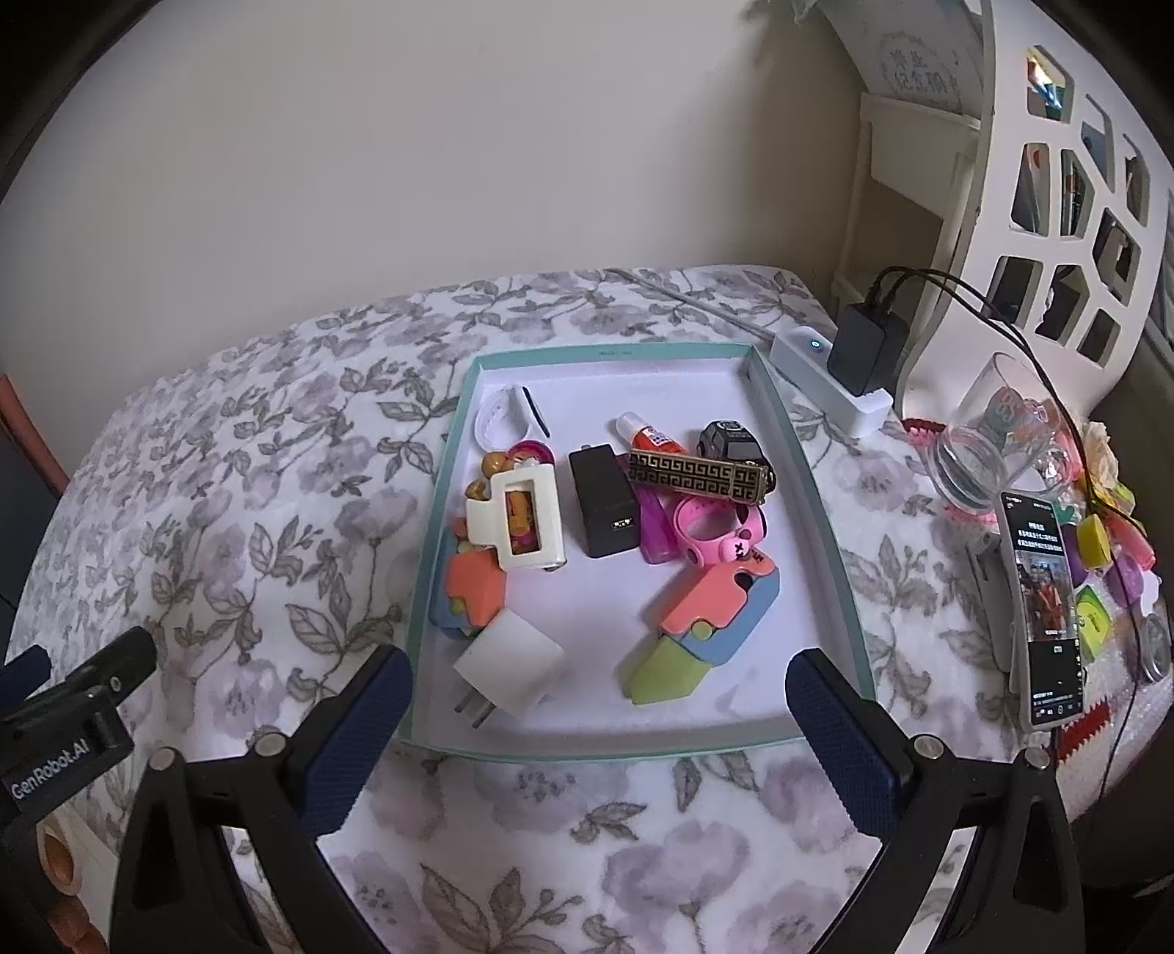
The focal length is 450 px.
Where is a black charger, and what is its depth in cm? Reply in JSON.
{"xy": [604, 501], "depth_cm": 23.2}
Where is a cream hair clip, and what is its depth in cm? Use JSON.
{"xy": [525, 521], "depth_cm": 22.5}
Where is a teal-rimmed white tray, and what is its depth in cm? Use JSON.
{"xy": [837, 580], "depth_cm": 21.9}
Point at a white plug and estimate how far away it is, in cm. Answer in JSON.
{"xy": [511, 665], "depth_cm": 19.8}
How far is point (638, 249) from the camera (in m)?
0.49
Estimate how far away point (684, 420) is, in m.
0.32
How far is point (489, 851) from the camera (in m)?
0.17
